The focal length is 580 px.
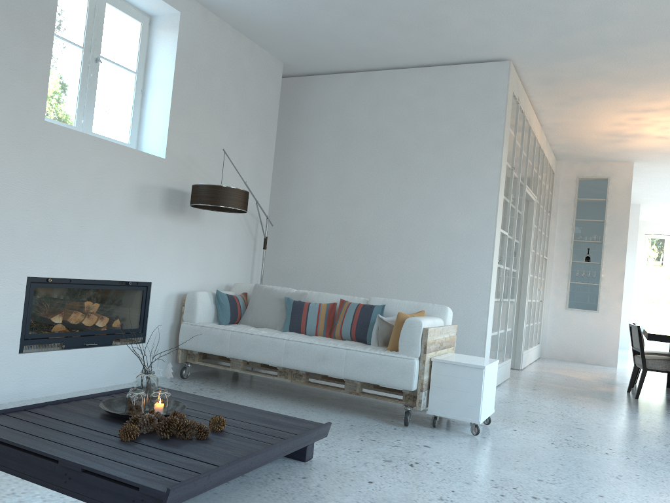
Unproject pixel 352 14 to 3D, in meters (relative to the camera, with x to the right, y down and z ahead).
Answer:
(0.15, -2.08, 4.93)

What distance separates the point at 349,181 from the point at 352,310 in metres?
1.88

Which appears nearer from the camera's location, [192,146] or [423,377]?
[423,377]

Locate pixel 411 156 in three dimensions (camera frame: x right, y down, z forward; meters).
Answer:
(0.78, -1.04, 5.91)

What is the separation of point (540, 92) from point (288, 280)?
3462mm

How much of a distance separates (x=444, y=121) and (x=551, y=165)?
3.78 m

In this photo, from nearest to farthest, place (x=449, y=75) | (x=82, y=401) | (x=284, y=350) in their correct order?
(x=82, y=401), (x=284, y=350), (x=449, y=75)

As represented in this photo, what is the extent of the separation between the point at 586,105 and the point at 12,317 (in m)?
6.15

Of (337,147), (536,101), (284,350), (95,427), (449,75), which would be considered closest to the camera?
(95,427)

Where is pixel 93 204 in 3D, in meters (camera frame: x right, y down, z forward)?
(-1.74, -0.39, 4.18)

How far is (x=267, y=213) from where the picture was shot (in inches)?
244

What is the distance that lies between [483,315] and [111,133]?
3.65 metres

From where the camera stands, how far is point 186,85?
195 inches

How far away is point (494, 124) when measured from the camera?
18.2 ft

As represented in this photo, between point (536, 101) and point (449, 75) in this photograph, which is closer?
point (449, 75)

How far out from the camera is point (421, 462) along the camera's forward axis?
130 inches

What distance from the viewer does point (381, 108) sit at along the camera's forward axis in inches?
240

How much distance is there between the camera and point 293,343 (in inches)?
174

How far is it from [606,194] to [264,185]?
5.98 m

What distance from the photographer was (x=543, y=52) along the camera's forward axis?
210 inches

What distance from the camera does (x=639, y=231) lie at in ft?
50.6

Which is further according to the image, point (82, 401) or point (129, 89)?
point (129, 89)

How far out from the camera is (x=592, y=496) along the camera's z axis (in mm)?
3004
